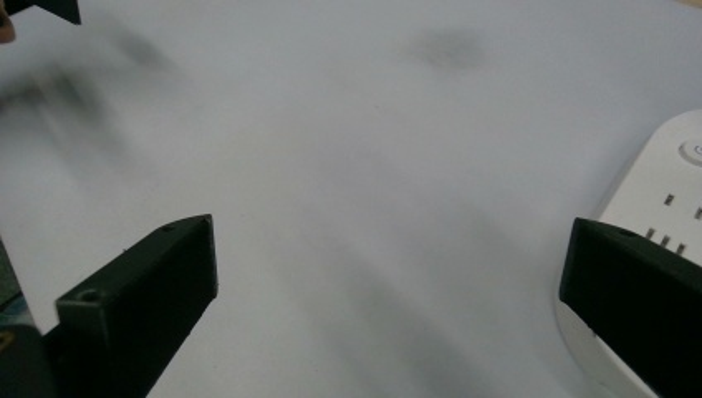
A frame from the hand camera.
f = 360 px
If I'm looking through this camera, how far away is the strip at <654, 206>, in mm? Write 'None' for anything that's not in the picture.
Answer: 173 mm.
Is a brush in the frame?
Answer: No.
